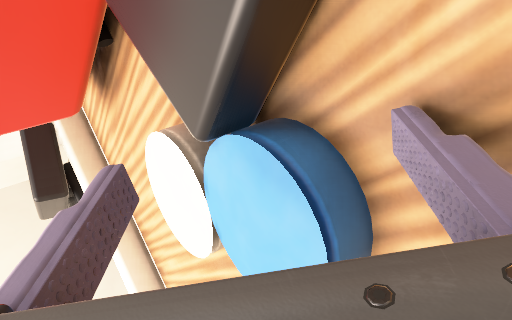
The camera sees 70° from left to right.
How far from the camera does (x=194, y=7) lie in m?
0.16

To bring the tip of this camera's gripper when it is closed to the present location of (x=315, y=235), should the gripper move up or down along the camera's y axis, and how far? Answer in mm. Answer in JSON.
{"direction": "down", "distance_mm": 36}

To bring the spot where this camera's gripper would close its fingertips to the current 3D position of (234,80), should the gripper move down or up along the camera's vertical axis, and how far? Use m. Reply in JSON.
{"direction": "up", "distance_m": 0.037}

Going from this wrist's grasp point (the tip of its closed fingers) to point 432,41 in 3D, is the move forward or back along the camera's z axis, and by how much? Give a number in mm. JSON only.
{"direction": "back", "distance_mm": 21}

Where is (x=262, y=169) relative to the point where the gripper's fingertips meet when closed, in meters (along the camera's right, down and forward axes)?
(0.003, 0.006, 0.031)

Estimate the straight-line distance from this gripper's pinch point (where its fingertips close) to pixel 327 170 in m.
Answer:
0.04

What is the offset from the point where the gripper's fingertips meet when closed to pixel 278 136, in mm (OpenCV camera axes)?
(11, -11, 34)

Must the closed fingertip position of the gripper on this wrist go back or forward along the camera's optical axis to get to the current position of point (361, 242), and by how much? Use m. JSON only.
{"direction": "forward", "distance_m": 0.028}

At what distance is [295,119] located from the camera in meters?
0.20

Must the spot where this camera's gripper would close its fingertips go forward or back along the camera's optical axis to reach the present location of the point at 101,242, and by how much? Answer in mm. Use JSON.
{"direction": "back", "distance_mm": 27}

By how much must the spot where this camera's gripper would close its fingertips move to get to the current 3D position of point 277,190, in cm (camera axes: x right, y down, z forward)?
(1.0, 1.6, 2.7)

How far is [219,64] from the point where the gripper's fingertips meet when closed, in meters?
0.05

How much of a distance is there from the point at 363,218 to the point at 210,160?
0.322ft

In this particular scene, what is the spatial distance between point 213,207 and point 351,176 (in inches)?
4.06

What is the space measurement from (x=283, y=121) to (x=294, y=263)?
77mm

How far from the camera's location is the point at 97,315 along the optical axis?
0.07 m

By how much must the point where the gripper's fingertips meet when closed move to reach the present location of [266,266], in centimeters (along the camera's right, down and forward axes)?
(0.6, 6.4, 6.2)

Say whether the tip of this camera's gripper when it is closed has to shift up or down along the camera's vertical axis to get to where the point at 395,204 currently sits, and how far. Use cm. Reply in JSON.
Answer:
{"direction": "down", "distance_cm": 2.2}

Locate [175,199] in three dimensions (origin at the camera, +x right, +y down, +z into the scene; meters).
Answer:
(-0.066, 0.033, 0.300)

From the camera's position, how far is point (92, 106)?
558 mm
